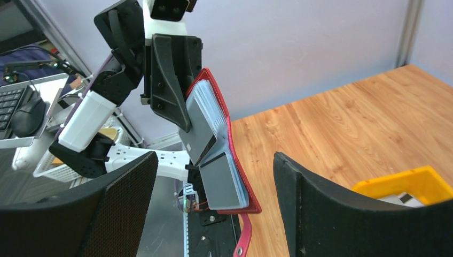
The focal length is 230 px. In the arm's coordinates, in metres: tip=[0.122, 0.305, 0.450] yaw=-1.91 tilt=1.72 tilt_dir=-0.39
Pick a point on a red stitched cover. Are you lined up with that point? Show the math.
Red stitched cover: pixel (254, 209)
Spot straight below the gripper: below the picture
Offset right in the picture ≈ 0.010 m
Offset up in the picture ≈ 0.011 m
Picture right, in the arm's axes = (cos(yaw), sin(yaw)) = (cos(-1.91), sin(-1.91)) = (-0.333, -0.943)
Picture up, in the arm's axes = (-sin(yaw), cos(yaw)) = (0.943, -0.333)
Move = offset right × picture right + offset up × picture up = 0.010 × (-0.333, -0.943) + 0.011 × (0.943, -0.333) = (0.007, -0.013) m
Goal = tip + move = (0.122, 0.305) + (0.007, -0.013) = (0.129, 0.292) m
Length of the move = √(0.007² + (-0.013)²) = 0.015 m
Lined up (within 0.02 m)? 0.015 < 0.02, so yes
